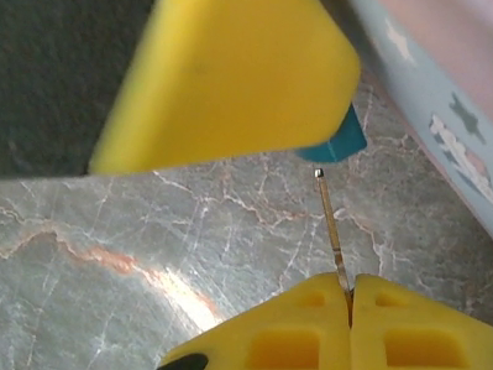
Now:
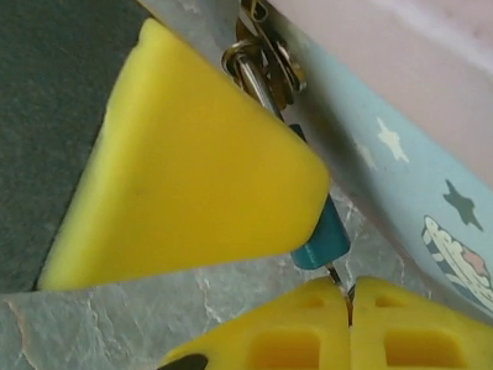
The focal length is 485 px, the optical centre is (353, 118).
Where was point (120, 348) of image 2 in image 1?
[6, 213]
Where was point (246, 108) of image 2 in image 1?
moved
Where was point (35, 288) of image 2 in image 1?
moved
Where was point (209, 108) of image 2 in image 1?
moved
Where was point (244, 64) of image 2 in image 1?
moved
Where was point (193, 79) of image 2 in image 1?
moved
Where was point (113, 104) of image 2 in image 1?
moved
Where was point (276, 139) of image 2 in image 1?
moved
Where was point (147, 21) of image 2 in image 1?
moved
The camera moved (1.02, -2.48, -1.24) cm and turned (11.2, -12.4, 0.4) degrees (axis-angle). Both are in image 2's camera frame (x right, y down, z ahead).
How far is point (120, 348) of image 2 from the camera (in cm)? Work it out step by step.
In image 1: (6, 213)
Lens distortion: small
Corrected for the turn = (6, 213) rotated by (-11.2, 12.4, -0.4) degrees = (132, 301)
Parallax in y = 301 − 348 = -47 px
Pixels from centre = 301 − 118 = 183 px
Depth = (focal length × move down − pixels from centre × move ahead) ÷ parallax = (485 × (-2.48) − 183 × (-1.24)) ÷ (-47) = (-1202.8 − (-226.92)) ÷ (-47) = -975.88 ÷ (-47) = 20.8 cm
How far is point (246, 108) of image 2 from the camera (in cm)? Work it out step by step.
In image 1: it moved, so can't triangulate
Depth by eye ≈ 6.7 cm
